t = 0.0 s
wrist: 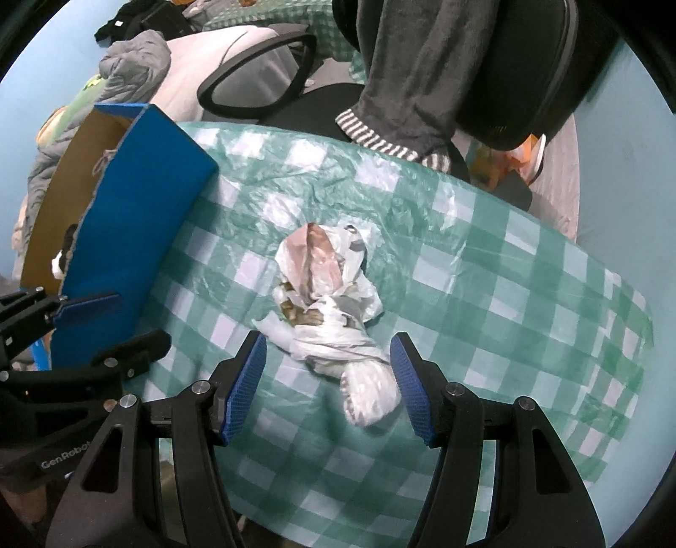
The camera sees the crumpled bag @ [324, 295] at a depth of 162 mm.
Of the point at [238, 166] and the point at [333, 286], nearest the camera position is the point at [333, 286].
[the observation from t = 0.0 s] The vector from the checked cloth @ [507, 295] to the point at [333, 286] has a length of 140 mm.
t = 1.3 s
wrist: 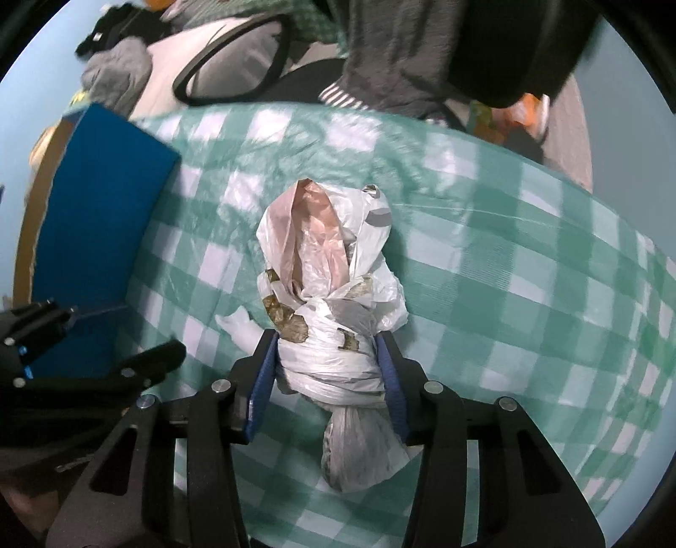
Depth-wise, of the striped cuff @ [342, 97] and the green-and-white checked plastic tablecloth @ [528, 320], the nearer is the green-and-white checked plastic tablecloth.
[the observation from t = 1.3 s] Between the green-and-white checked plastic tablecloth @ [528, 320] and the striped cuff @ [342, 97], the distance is 451 mm.
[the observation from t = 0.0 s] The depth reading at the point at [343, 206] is 208 mm.
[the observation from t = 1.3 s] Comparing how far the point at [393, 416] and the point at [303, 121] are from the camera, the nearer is the point at [393, 416].
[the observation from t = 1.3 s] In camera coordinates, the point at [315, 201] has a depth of 112 mm.
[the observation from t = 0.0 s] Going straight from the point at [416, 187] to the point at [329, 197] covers 74 mm.
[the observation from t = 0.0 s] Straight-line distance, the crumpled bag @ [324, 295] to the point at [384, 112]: 445 mm.
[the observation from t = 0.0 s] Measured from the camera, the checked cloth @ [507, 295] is 172 mm away.
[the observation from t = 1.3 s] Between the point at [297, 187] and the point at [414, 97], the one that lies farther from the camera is the point at [414, 97].
